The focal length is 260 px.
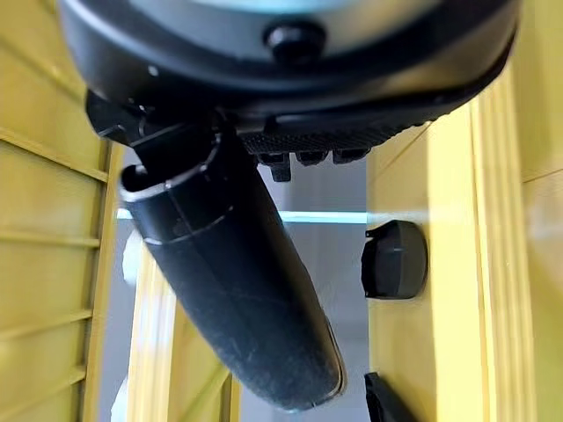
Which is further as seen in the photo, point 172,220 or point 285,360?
point 285,360

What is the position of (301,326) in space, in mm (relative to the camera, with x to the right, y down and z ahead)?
(5, 30, 74)

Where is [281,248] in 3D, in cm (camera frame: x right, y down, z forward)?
(0.0, 0.7, 6.7)

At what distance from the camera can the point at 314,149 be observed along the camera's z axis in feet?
0.274

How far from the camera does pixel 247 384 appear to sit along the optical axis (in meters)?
0.082

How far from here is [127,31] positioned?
42mm

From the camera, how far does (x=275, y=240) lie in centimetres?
6.6

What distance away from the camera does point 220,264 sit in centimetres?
6.1

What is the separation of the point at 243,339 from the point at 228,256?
2.7 cm

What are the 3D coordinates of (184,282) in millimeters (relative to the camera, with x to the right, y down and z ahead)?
(-23, 15, 63)

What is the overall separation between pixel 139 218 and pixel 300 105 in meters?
0.041

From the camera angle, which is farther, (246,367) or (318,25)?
(246,367)

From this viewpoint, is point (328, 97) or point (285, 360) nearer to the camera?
point (328, 97)

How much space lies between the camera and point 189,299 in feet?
0.215

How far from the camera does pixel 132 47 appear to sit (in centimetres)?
4.4

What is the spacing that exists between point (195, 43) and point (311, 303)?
0.067m

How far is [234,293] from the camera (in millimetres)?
65

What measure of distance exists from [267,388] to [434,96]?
0.089 m

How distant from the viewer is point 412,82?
0.050 m

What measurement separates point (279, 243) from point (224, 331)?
2.8 centimetres

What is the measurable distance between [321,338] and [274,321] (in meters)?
0.020
